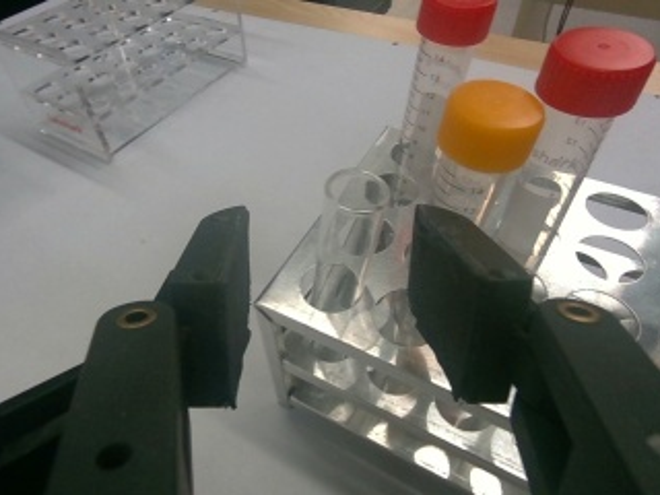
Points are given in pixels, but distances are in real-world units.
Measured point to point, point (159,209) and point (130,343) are 214mm apart.
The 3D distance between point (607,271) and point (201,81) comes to 311mm.
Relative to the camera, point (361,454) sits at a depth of 172mm.
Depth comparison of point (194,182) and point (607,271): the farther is point (194,182).
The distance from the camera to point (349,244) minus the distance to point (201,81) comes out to -231mm.
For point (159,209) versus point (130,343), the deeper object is point (159,209).
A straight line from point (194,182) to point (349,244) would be 190mm long.
